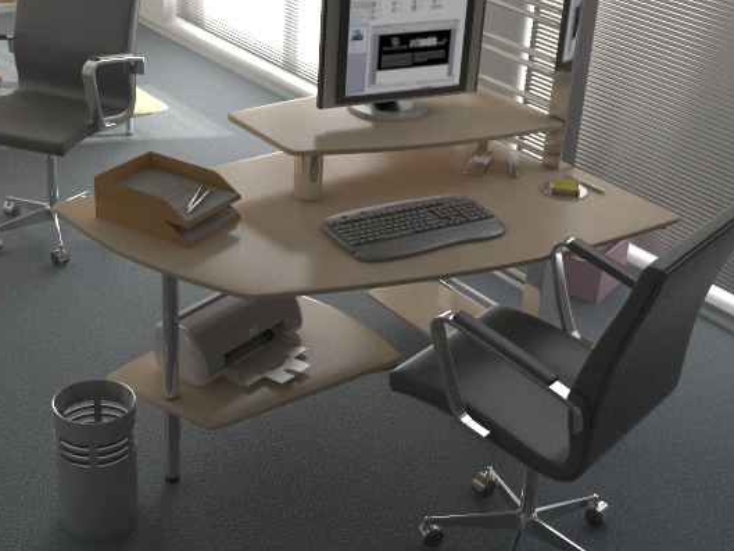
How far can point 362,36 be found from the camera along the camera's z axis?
3.43 m

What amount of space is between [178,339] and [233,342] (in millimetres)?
215

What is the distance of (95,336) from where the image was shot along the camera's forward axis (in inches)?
162

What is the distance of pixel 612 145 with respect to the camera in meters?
4.76

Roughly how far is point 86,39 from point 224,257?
5.99 ft

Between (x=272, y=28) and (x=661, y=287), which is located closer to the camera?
(x=661, y=287)

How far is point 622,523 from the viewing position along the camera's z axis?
134 inches

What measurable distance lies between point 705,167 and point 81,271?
230cm

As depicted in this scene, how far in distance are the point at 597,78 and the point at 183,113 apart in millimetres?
2202

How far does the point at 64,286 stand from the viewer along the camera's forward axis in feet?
14.4

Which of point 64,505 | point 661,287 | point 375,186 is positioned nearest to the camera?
point 661,287

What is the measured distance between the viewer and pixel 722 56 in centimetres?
426

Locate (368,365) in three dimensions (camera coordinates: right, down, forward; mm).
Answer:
(4, 258, 3526)

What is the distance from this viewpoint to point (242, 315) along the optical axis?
346 cm

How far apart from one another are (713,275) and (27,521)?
6.13 ft

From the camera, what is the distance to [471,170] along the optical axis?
3674mm

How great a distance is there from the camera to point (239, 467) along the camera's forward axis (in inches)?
139

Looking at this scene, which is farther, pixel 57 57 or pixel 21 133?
pixel 57 57

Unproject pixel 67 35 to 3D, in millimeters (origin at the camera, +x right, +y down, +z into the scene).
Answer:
(-1119, -896, 4578)

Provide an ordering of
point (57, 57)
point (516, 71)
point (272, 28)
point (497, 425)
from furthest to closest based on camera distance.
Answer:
point (272, 28), point (516, 71), point (57, 57), point (497, 425)

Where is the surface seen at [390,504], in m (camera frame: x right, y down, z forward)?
(0.07, 0.63, 3.42)

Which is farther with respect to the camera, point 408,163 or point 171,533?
point 408,163

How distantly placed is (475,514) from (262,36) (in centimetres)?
383
